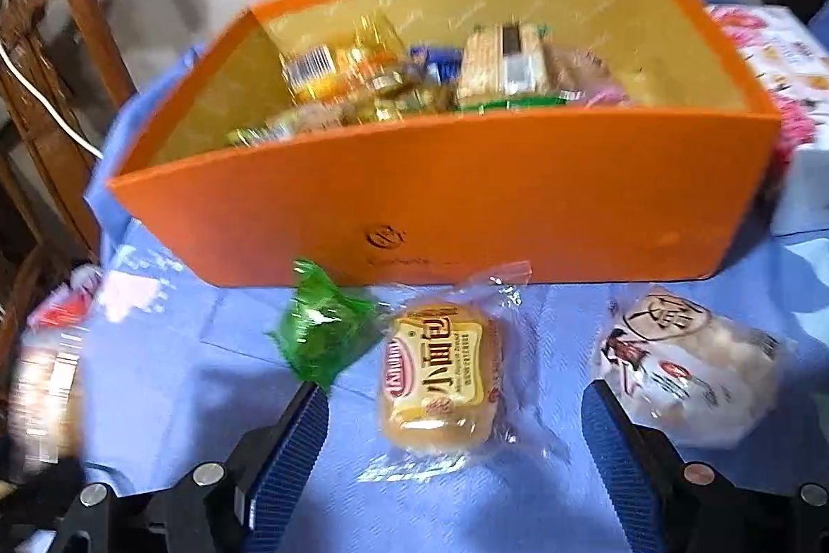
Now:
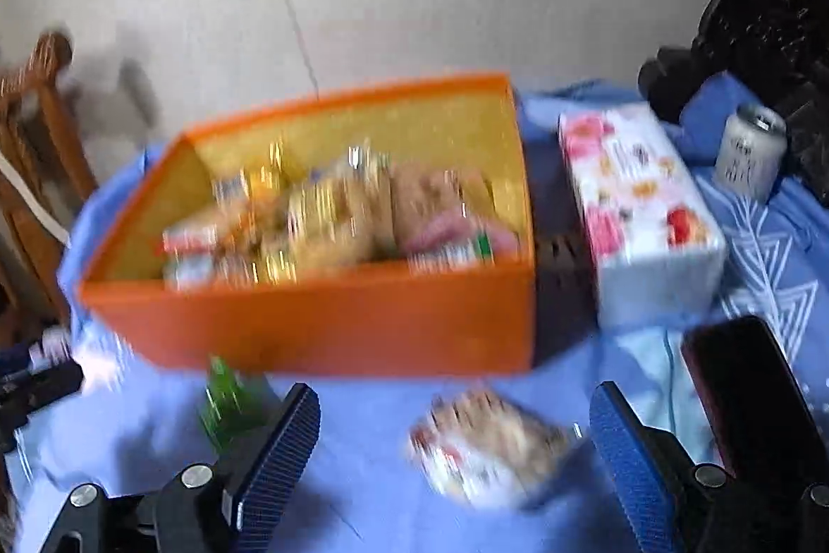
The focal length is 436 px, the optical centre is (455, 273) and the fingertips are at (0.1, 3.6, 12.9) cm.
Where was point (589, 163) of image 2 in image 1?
[754, 50]
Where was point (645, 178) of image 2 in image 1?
[815, 72]
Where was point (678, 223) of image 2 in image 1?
out of view
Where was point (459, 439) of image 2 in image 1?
[669, 345]
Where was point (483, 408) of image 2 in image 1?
[684, 312]
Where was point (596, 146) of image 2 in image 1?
[755, 36]
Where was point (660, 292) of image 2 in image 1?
[825, 201]
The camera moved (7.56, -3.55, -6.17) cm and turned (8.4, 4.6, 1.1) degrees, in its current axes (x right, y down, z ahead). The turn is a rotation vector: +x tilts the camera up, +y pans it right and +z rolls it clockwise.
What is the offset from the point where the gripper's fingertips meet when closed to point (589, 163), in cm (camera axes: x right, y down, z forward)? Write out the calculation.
Same point in image 1: (754, 50)
Lens distortion: too large to triangulate
Depth ≈ 30.3 cm
Right of the camera ≈ 9.9 cm
Down from the camera ≈ -8.1 cm
Offset = (right, down, depth) − fingertips = (9.9, -8.1, 30.3) − (0.1, 3.6, 12.9) = (9.8, -11.7, 17.4) cm
Between the fingers? no
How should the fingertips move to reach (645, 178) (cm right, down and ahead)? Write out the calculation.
Same point in image 1: (815, 72)
Lens distortion: too large to triangulate
Depth ≈ 27.4 cm
Right of the camera ≈ 13.0 cm
Down from the camera ≈ -6.5 cm
Offset = (right, down, depth) − fingertips = (13.0, -6.5, 27.4) − (0.1, 3.6, 12.9) = (12.9, -10.1, 14.5) cm
Between the fingers? no
